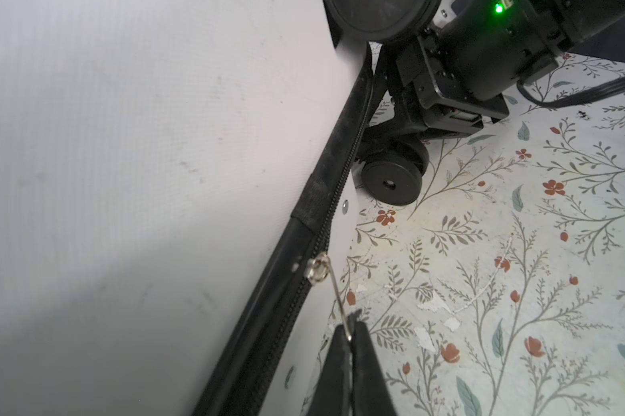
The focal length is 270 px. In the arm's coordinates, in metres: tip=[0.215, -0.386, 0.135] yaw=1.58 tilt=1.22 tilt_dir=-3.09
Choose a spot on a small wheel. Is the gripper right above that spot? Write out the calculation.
Small wheel: at (390, 173)
Spot straight below the gripper: (370, 392)
Offset right in the image ~ 0.030 m
Offset up in the image ~ 0.144 m
Image right, in the arm's axes = (cos(yaw), sin(yaw)) = (cos(1.58), sin(1.58)) = (-0.009, 1.000)
Image up, in the arm's axes = (-sin(yaw), cos(yaw)) = (-1.000, -0.009)
Move = offset right * image right + offset up * image up = 0.030 * (-0.009, 1.000) + 0.144 * (-1.000, -0.009) = (-0.144, 0.029) m
New position = tip + move = (0.215, -0.386) + (-0.144, 0.029) = (0.071, -0.357) m
Length of the move = sqrt((-0.144)**2 + 0.029**2) = 0.147 m
Lined up (within 0.02 m)? 0.147 >= 0.02, so no
